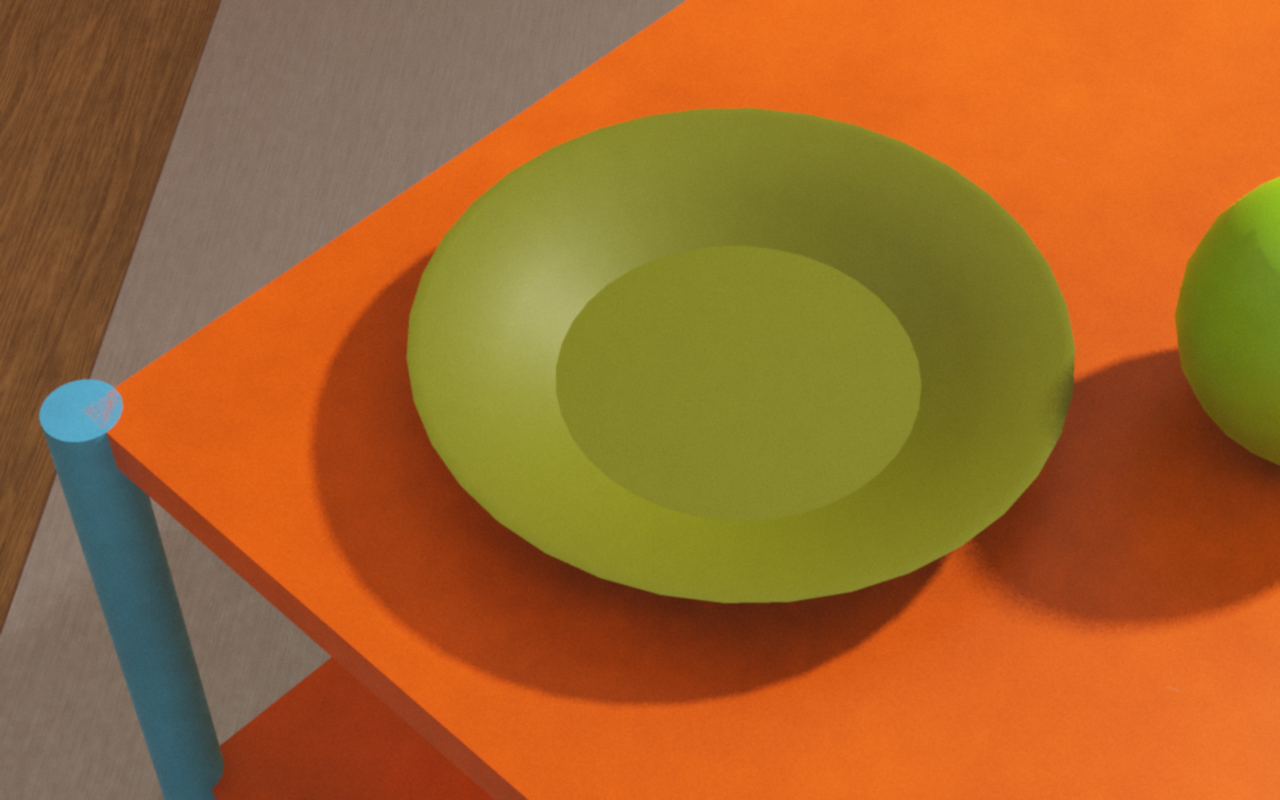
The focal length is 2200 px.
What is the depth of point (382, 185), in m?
0.836
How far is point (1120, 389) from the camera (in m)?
0.532
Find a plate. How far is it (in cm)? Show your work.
Position in the image: (741, 355)
Opposite edges: (407, 355), (1074, 355)
Span in the image = 1074 − 407 = 667 px
Real span ≈ 15.6 cm
Distance from the camera = focal length × real span / span in the image = 2200 × 15.6 / 667 = 51.5 cm
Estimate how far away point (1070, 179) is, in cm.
58.0
